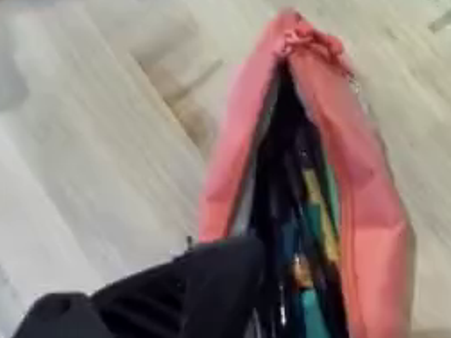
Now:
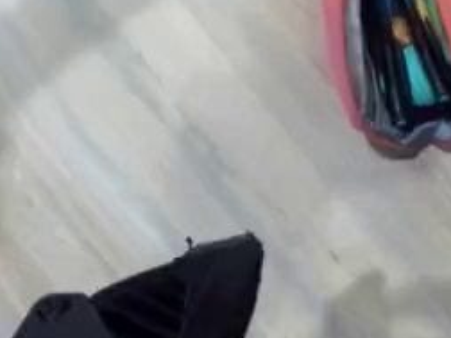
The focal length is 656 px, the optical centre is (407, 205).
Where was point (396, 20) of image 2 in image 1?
[296, 259]
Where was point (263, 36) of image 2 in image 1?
[148, 253]
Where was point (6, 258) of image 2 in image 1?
out of view
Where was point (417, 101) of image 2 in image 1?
out of view
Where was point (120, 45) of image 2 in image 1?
out of view
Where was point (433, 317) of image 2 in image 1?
out of view
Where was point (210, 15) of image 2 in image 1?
[88, 223]
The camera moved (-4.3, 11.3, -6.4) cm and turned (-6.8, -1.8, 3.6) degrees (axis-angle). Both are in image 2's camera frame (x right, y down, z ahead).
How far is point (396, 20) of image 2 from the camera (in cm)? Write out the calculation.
Match in image 1: (296, 259)
Lens distortion: small
Without the rotation = (296, 259) rotated by (6.8, 1.8, -3.6) degrees = (319, 187)
Disparity in y = 187 - 20 = 167 px
Pixels from centre = 187 - 205 = -18 px
Depth = (focal length * move down - pixels from centre * move ahead) / disparity = (656 * 11.3 - (-18) * (-6.4)) / 167 = (7412.8 - 115.2) / 167 = 7297.6 / 167 = 43.7 cm
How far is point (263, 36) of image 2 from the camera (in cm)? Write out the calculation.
Match in image 1: (148, 253)
Lens distortion: small
Without the rotation = (148, 253) rotated by (6.8, 1.8, -3.6) degrees = (173, 190)
Disparity in y = 190 - 36 = 154 px
Pixels from centre = 190 - 205 = -15 px
Depth = (focal length * move down - pixels from centre * move ahead) / disparity = (656 * 11.3 - (-15) * (-6.4)) / 154 = (7412.8 - 96) / 154 = 7316.8 / 154 = 47.5 cm
